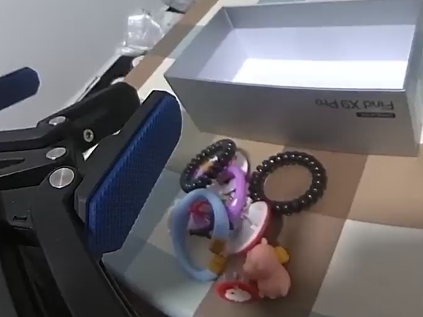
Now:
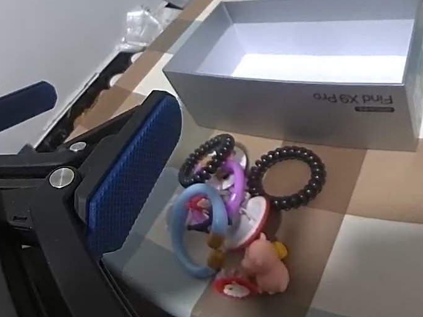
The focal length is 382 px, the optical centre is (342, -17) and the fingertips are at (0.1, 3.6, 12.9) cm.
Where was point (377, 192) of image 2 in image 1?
[379, 196]
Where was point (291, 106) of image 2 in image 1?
[292, 111]
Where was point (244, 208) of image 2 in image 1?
[246, 212]
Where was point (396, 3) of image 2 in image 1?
[397, 8]
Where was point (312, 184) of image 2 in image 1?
[313, 189]
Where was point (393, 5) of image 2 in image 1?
[394, 10]
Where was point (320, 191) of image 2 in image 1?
[321, 196]
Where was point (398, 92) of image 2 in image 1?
[399, 98]
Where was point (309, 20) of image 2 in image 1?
[310, 25]
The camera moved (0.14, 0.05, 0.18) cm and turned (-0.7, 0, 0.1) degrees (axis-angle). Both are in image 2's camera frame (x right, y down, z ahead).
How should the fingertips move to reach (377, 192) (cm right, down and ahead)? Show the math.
Match in image 1: (379, 196)
Lens distortion: too large to triangulate
Estimated depth ≈ 20.7 cm
Right of the camera ≈ 2.2 cm
Down from the camera ≈ 12.7 cm
Offset = (right, down, depth) - fingertips = (2.2, 12.7, 20.7) - (0.1, 3.6, 12.9) = (2.1, 9.1, 7.8) cm
Between the fingers? no
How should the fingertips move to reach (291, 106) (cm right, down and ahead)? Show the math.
Match in image 1: (292, 111)
Lens distortion: small
Without the rotation = (292, 111) rotated by (0.7, 0, -0.1) degrees = (292, 106)
Parallax in x = 292 - 291 = 1 px, too small to triangulate
Estimated depth ≈ 23.3 cm
Right of the camera ≈ -3.2 cm
Down from the camera ≈ 7.8 cm
Offset = (right, down, depth) - fingertips = (-3.2, 7.8, 23.3) - (0.1, 3.6, 12.9) = (-3.3, 4.2, 10.4) cm
Between the fingers? no
